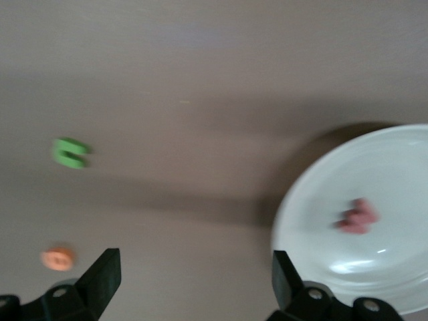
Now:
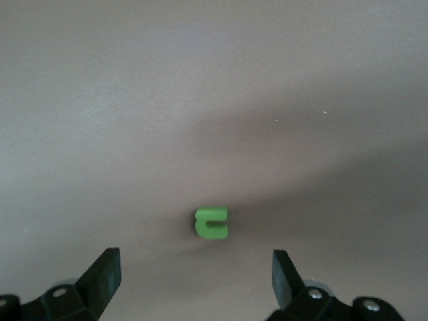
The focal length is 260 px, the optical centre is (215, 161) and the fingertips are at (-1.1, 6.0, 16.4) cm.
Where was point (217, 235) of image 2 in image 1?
[67, 163]
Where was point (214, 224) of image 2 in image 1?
[68, 154]
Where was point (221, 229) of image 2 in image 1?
[72, 160]
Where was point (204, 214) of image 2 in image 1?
[61, 143]
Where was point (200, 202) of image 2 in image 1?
[68, 134]
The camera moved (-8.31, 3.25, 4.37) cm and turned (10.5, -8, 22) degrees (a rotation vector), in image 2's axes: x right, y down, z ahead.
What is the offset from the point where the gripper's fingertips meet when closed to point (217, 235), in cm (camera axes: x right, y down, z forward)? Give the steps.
In image 1: (67, 163)
Lens distortion: small
With the camera's turn undone = (67, 163) rotated by (-10.5, 8, -22) degrees = (127, 256)
Parallax in x = 127 - 217 = -90 px
Pixels from centre = 127 - 215 = -88 px
Depth = (focal length * move right - pixels from centre * move ahead) / parallax = (260 * (-8.31) - (-88) * 4.37) / (-90) = (-2160.6 - (-384.56)) / (-90) = -1776.04 / (-90) = 19.7 cm
Right of the camera = (x - centre x) * depth / focal length = (217 - 215) * 19.7 / 260 = 0.2 cm
Down from the camera = (y - centre y) * depth / focal length = (235 - 161) * 19.7 / 260 = 5.6 cm
Offset = (right, down, depth) - fingertips = (0.2, 5.6, 19.7) - (-1.1, 6.0, 16.4) = (1.3, -0.4, 3.3) cm
Between the fingers? no
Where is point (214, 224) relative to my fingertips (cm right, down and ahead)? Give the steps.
In image 1: (68, 154)
Lens distortion: small
With the camera's turn undone = (68, 154) rotated by (-10.5, 8, -22) degrees = (125, 247)
Parallax in x = 125 - 214 = -89 px
Pixels from centre = 125 - 215 = -90 px
Depth = (focal length * move right - pixels from centre * move ahead) / parallax = (260 * (-8.31) - (-90) * 4.37) / (-89) = (-2160.6 - (-393.3)) / (-89) = -1767.3 / (-89) = 19.9 cm
Right of the camera = (x - centre x) * depth / focal length = (214 - 215) * 19.9 / 260 = -0.1 cm
Down from the camera = (y - centre y) * depth / focal length = (224 - 161) * 19.9 / 260 = 4.8 cm
Offset = (right, down, depth) - fingertips = (-0.1, 4.8, 19.9) - (-1.1, 6.0, 16.4) = (1.0, -1.2, 3.5) cm
Between the fingers? no
